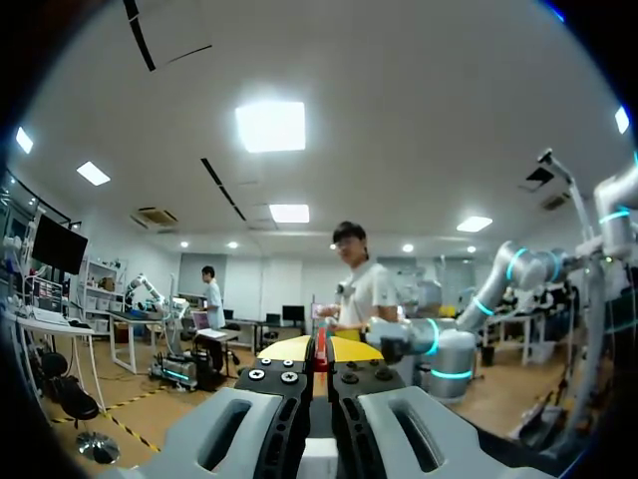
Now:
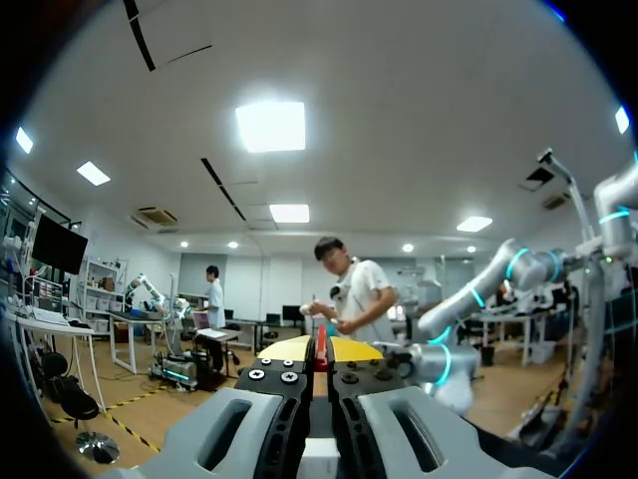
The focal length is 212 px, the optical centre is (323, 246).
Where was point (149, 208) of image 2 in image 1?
[148, 208]
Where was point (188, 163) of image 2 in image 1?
[188, 163]
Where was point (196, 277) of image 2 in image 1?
[196, 278]
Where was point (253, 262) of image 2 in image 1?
[253, 263]
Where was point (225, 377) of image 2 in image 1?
[225, 377]
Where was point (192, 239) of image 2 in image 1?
[192, 239]
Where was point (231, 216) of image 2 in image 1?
[231, 216]
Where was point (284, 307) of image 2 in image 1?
[284, 307]
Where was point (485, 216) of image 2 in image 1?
[485, 216]
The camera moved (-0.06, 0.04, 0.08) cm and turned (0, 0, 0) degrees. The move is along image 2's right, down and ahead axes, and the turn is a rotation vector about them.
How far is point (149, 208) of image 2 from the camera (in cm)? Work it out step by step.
In image 1: (148, 208)
Lens distortion: too large to triangulate
Estimated depth ~ 278.9 cm
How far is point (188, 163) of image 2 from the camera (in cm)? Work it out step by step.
In image 1: (188, 163)
Lens distortion: too large to triangulate
Estimated depth ~ 195.3 cm
